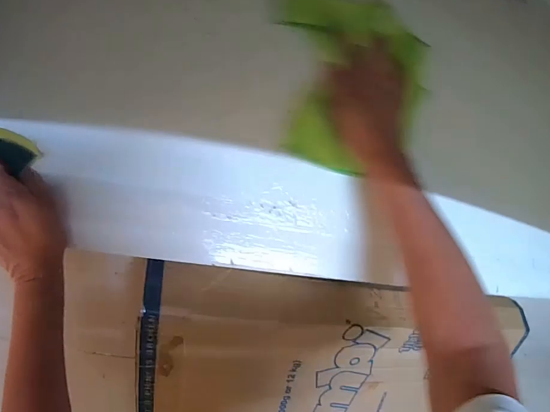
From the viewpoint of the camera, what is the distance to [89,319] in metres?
0.42

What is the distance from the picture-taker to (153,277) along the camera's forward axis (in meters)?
0.39

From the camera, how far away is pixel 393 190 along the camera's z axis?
358 mm

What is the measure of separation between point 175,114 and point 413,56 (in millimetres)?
277

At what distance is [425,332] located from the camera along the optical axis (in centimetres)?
30.4

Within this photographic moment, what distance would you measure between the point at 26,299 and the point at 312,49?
36.7 centimetres

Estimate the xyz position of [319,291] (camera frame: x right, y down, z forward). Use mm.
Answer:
(55, 107, 453)

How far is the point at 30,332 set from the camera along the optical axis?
0.815 ft

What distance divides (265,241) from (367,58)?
225 mm

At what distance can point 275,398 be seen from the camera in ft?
1.49

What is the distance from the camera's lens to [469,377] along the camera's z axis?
243 millimetres

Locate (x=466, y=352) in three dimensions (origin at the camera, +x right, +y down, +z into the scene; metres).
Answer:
(0.155, 0.115, 0.254)

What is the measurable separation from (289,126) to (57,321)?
0.29 metres

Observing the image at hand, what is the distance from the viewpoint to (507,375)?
231 mm

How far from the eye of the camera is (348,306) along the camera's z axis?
463 millimetres

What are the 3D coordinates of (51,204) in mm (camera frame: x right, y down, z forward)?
(-208, -9, 300)
